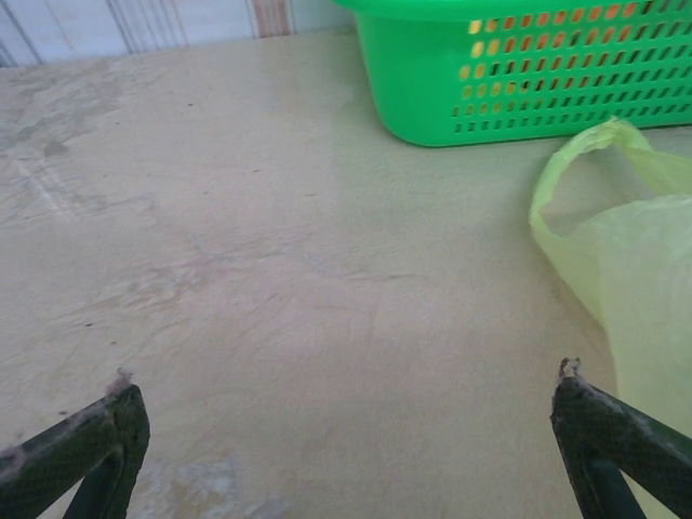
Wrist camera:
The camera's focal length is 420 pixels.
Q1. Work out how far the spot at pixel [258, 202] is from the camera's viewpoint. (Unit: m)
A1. 0.234 metres.

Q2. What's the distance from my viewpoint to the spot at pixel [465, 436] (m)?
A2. 0.150 metres.

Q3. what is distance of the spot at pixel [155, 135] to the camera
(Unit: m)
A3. 0.285 metres.

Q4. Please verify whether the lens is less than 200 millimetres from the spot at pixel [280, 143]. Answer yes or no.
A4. No.

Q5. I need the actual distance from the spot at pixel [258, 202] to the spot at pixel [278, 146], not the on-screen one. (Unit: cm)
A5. 5.1 centimetres.

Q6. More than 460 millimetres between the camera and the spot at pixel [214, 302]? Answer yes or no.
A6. No.

